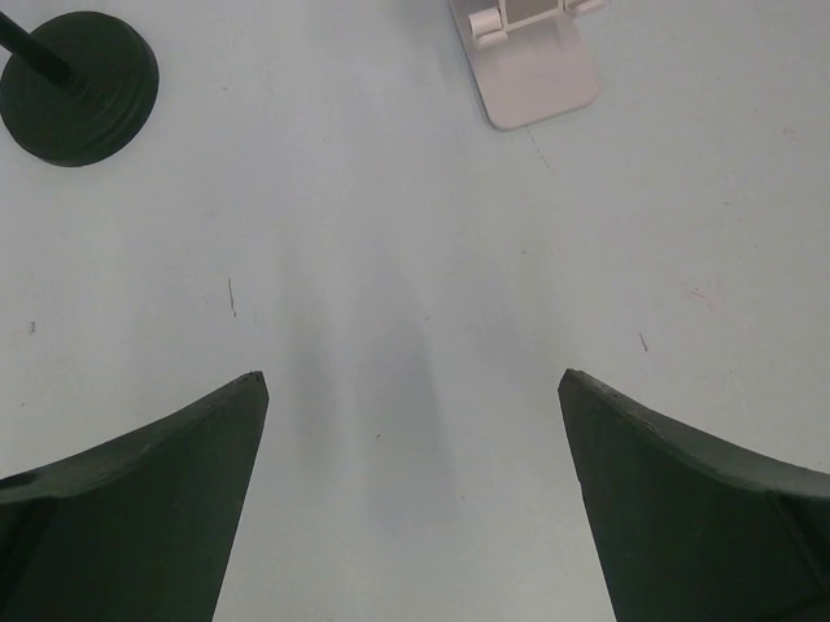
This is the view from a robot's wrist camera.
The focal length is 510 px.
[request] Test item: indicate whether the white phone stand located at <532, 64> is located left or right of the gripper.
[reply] right
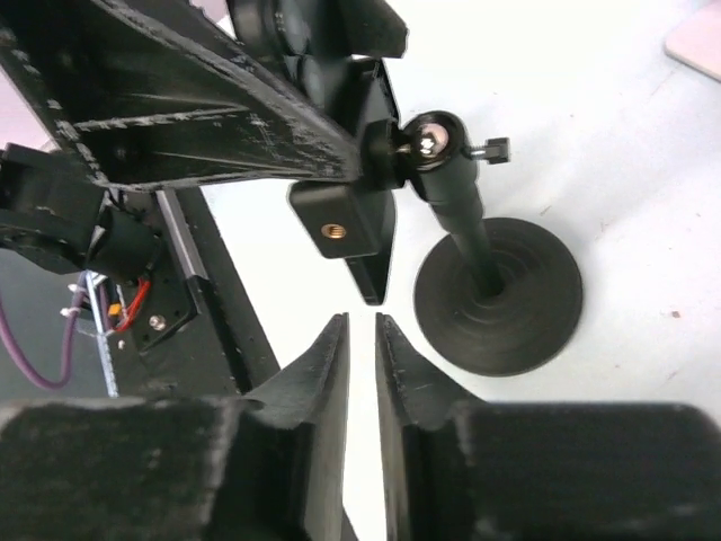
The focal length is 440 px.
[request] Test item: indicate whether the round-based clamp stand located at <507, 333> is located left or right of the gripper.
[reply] right
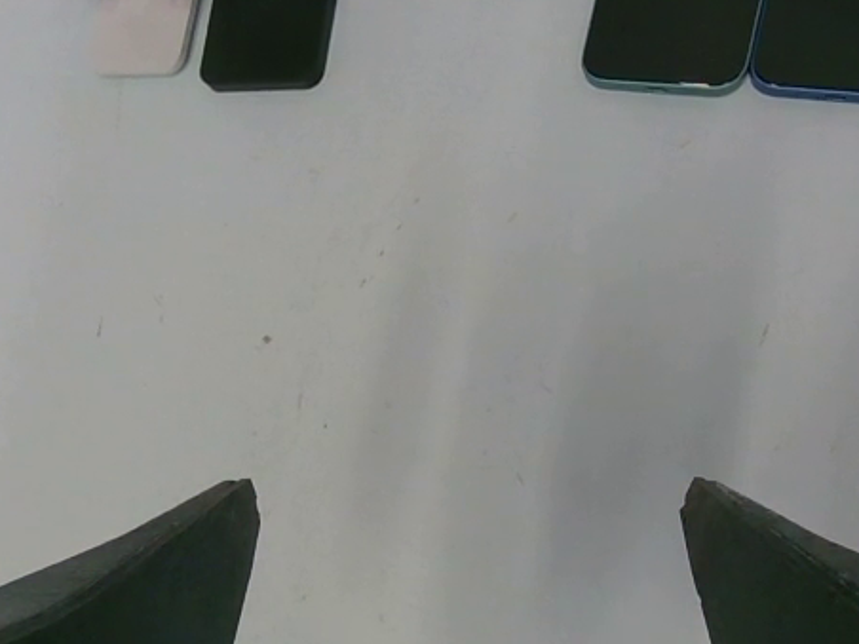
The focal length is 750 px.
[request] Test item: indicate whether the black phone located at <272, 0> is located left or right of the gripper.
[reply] left
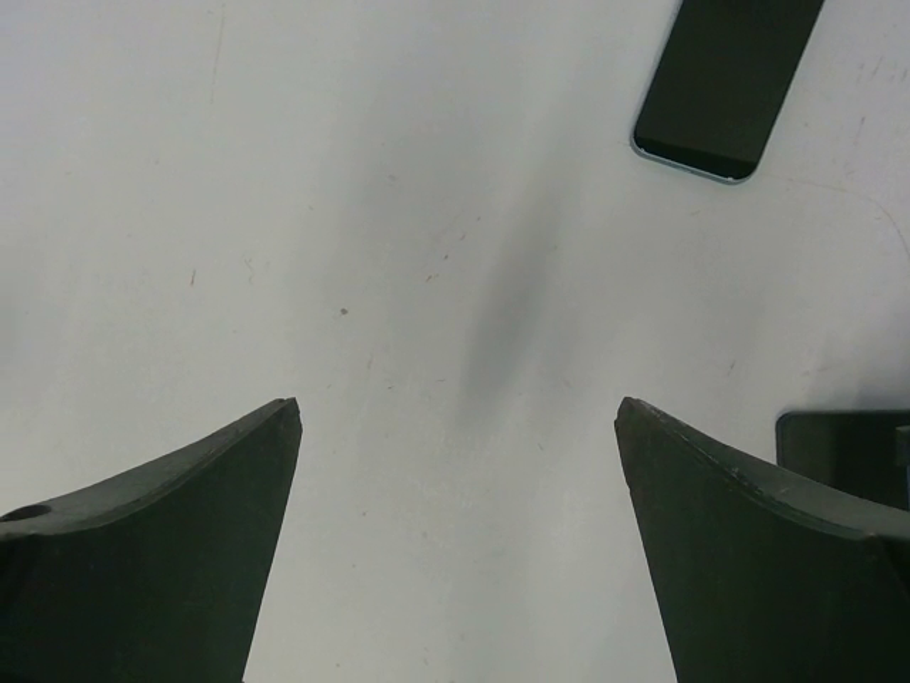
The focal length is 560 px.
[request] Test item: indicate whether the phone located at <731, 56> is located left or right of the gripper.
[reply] right
